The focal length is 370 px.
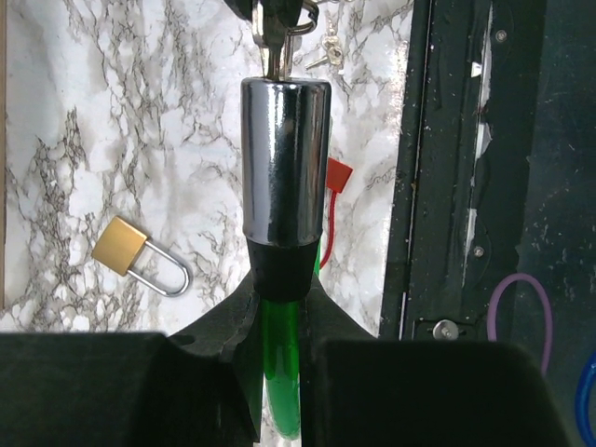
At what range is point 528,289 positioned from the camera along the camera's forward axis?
1.383ft

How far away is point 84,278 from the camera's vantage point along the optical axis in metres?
0.435

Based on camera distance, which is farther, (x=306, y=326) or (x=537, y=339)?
(x=537, y=339)

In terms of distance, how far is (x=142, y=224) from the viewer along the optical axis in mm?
428

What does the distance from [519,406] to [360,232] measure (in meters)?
0.396

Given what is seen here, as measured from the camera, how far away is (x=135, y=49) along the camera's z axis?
0.413m

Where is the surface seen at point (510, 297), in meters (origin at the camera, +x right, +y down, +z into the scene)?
(0.246, 0.081, 0.423)

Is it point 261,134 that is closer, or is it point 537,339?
point 261,134

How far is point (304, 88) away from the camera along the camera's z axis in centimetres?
7.8

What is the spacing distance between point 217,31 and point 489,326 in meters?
0.462

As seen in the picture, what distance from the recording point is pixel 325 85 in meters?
0.082

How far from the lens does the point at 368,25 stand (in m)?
0.404

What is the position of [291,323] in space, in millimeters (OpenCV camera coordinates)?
(-3, 28, 106)

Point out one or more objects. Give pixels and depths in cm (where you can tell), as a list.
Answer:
- brass padlock (122, 246): 41.6 cm
- green cable (280, 373)

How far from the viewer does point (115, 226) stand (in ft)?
1.362

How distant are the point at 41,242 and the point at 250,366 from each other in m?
0.458

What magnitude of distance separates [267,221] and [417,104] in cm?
37.6
